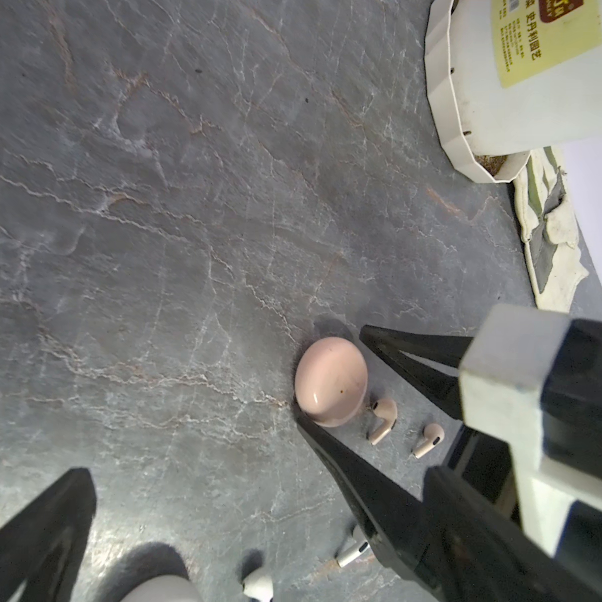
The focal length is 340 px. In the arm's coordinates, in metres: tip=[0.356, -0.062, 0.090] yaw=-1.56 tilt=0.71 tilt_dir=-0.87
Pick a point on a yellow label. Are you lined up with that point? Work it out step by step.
Yellow label: at (544, 32)
Spot straight below the gripper: (155, 407)
Error right in the picture ≈ 0.210 m
Error up in the picture ≈ 0.195 m
Picture right, in the arm's axes = (cos(yaw), sin(yaw)) = (cos(-1.56), sin(-1.56)) = (0.011, -1.000)
Picture up, in the arm's axes = (-sin(yaw), cos(yaw)) = (1.000, 0.011)
Move = error right · picture right + error up · picture up = 0.210 · (0.011, -1.000) + 0.195 · (1.000, 0.011) = (0.197, -0.208) m
New position = tip + move = (0.356, -0.062) + (0.197, -0.208) = (0.553, -0.270) m
Distance to move = √(0.197² + (-0.208)²) = 0.286 m
Lined up (within 0.02 m)? 0.286 ≥ 0.02, so no
